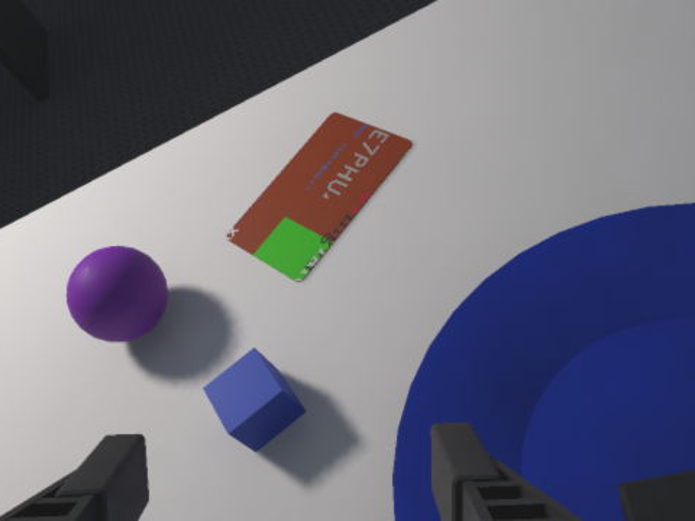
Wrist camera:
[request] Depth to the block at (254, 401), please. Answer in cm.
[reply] Estimated at 24.9 centimetres.
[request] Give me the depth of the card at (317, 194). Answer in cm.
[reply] 32.3 centimetres or so.
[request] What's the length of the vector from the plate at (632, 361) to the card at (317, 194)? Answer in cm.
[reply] It comes to 15.8 centimetres.
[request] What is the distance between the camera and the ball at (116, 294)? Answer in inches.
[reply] Maybe 11.2 inches.
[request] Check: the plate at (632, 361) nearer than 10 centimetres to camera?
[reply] No.
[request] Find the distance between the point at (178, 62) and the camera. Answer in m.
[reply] The camera is 2.021 metres from the point at (178, 62).
